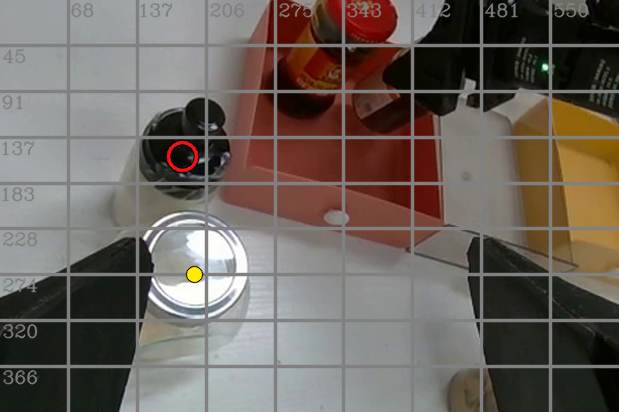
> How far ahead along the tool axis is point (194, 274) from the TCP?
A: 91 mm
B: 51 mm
A
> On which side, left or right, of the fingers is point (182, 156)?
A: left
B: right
A
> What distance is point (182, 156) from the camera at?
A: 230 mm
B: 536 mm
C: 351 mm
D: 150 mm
C
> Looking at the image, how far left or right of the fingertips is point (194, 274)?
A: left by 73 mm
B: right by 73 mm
A
